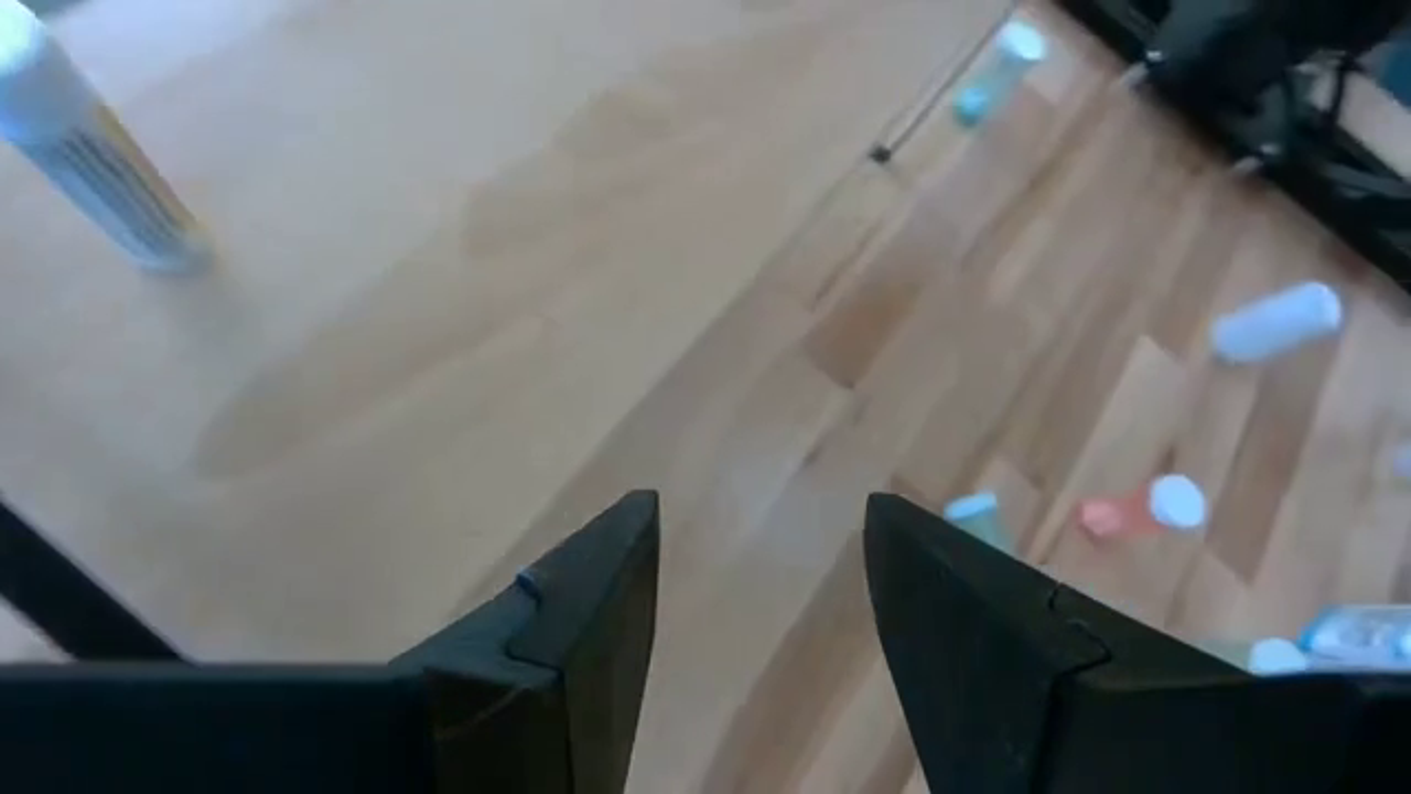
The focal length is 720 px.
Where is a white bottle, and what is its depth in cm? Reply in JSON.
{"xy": [1290, 318], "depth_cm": 43.0}
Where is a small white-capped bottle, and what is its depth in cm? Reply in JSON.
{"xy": [1017, 51], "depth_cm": 42.3}
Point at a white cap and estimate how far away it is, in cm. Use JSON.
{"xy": [1173, 497], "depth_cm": 35.5}
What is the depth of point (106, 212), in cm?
15.9
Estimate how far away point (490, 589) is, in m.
0.184
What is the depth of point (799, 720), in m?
0.338
